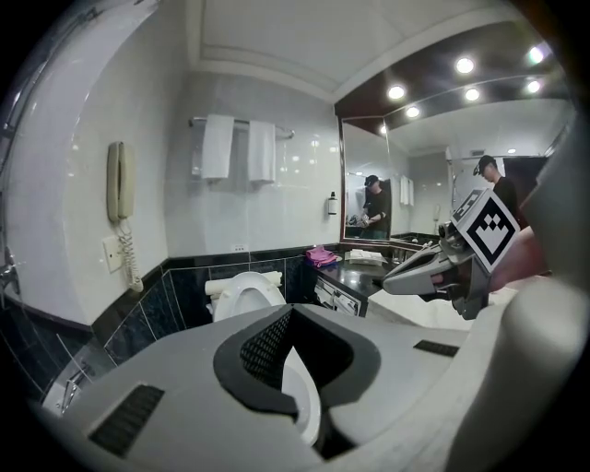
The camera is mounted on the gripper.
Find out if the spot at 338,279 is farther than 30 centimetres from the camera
Yes
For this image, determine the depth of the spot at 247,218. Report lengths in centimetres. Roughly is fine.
The spot at 247,218 sits about 77 centimetres away.
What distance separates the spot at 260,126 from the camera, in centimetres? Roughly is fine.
65 centimetres.
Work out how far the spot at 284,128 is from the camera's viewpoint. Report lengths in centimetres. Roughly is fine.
The spot at 284,128 sits about 74 centimetres away.
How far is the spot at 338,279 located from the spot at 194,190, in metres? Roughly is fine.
Looks like 0.87 metres.
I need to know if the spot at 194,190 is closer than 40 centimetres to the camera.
No
